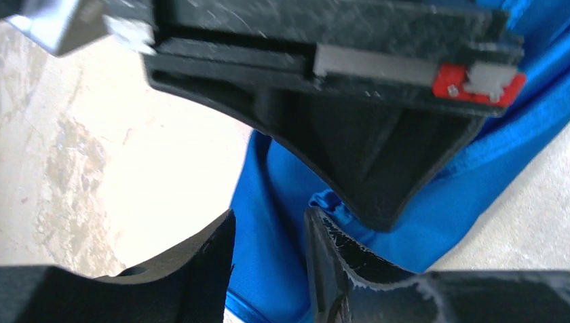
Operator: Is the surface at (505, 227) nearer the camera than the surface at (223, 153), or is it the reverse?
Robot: The surface at (505, 227).
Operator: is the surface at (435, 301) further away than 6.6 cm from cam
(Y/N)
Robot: N.
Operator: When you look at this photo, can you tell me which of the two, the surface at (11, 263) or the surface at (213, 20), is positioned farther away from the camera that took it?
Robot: The surface at (11, 263).
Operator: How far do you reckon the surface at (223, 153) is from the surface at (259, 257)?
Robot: ~7.4 cm.
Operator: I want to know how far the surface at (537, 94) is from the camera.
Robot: ~10.8 cm.
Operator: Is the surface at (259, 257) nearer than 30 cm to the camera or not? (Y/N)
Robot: Y.
